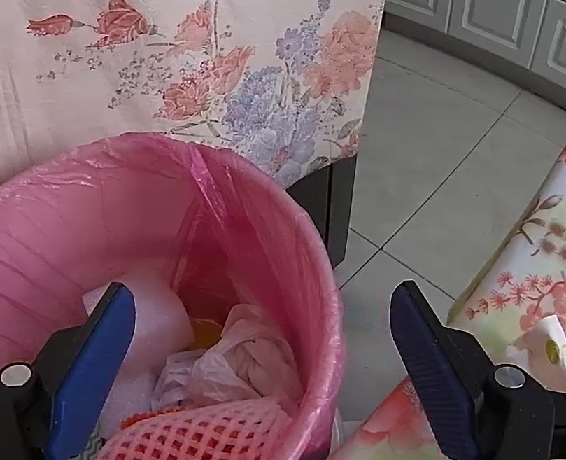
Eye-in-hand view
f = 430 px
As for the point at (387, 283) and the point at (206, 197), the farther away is the point at (387, 283).
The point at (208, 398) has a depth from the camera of 28.0 centimeters.
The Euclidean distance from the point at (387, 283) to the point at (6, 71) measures 88.9 centimeters.
